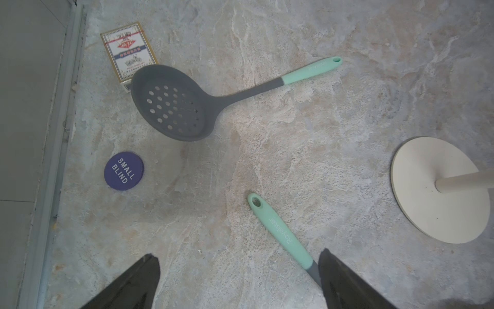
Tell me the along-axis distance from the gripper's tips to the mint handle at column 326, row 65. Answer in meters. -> about 0.247 meters
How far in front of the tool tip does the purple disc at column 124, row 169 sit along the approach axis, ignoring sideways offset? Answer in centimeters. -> about 13.1 centimeters
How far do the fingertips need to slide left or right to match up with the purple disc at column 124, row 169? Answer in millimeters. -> left 147 millimeters
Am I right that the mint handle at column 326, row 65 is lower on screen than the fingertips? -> no
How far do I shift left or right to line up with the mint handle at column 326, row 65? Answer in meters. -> right 0.138 meters
